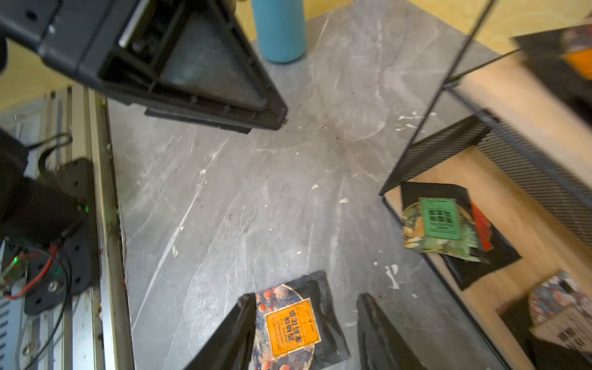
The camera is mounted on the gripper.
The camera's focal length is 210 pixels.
Prompt: how much up/down does the arm need to go, in the gripper frame, to face the orange tea bag at 293,327 straight on
[A] 129 mm down
[B] 129 mm up
Response: A

Prompt: Quick check: fingertips to the orange tea bag at 293,327, along the approach axis, how far?
[A] 68 mm
[B] 34 mm
[C] 48 mm
Response: A

Prompt: The gripper must shift which way to line up with the orange tea bag at 293,327, left or right?
[A] right
[B] left
Response: B

